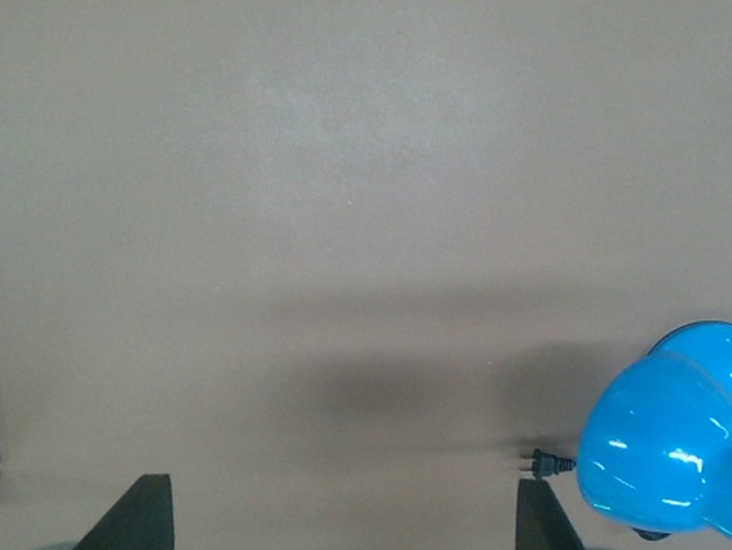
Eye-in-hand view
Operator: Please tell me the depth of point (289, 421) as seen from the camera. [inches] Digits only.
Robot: 22.8
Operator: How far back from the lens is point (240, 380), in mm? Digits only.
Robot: 575
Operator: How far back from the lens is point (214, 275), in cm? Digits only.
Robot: 56.1
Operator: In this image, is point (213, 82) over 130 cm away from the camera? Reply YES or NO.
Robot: NO
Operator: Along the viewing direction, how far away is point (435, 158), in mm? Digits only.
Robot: 540
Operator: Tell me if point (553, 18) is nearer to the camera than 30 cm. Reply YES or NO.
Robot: NO
